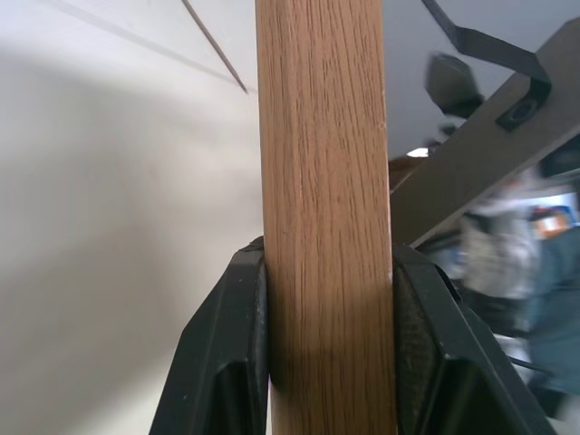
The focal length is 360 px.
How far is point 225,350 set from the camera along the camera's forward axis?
0.06 meters

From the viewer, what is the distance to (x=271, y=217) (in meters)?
0.08

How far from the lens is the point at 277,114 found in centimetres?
8.2

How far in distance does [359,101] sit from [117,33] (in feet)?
0.73

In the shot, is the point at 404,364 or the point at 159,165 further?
the point at 159,165

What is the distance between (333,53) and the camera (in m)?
0.08

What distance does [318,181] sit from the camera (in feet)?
0.26

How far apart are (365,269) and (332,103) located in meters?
0.04

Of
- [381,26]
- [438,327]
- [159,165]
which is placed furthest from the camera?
[159,165]

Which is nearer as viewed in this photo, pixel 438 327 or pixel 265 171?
pixel 438 327

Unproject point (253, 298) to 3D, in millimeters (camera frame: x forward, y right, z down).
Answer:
(69, -7, 15)

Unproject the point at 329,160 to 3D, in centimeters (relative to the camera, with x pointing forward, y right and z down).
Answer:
(7.9, 0.9, -1.3)

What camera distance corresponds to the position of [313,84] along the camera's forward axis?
3.19 inches

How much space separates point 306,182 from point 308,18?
0.04 metres

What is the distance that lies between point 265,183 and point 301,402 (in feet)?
0.16

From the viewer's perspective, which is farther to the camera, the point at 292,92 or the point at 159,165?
the point at 159,165

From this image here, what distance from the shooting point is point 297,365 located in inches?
2.86

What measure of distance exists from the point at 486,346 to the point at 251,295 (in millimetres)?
43

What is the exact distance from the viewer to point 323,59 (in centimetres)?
8.1

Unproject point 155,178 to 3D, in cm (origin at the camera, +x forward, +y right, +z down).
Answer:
(22.0, -8.3, -2.5)

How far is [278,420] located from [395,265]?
0.04 meters

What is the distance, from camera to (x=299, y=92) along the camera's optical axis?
8.1cm

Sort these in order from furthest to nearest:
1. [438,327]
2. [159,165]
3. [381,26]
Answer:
1. [159,165]
2. [381,26]
3. [438,327]
